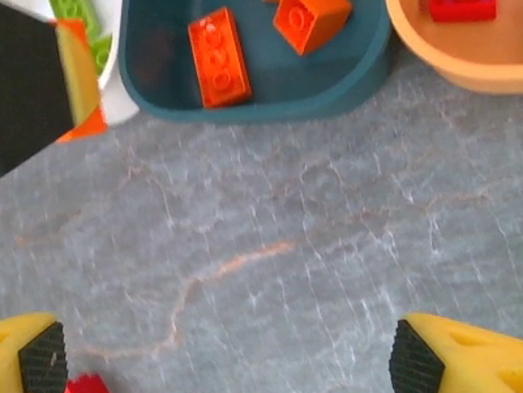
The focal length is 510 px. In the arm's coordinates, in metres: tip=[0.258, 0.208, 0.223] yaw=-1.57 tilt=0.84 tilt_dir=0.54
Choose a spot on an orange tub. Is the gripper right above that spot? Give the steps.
Orange tub: pixel (471, 67)
Going straight down, the gripper lands at: (421, 290)
Error right in the image ~ 0.039 m
Error up in the image ~ 0.094 m
Image right, in the arm's axes = (cos(yaw), sin(yaw)) = (cos(-1.57), sin(-1.57)) = (0.001, -1.000)
Image up, in the arm's axes = (-sin(yaw), cos(yaw)) = (1.000, 0.001)
Move = error right * image right + error up * image up = 0.039 * (0.001, -1.000) + 0.094 * (1.000, 0.001) = (0.094, -0.039) m
New position = tip + move = (0.258, 0.208) + (0.094, -0.039) = (0.352, 0.169) m
Distance to move = sqrt(0.094**2 + (-0.039)**2) = 0.102 m
Lined up (within 0.02 m)? 0.102 >= 0.02, so no
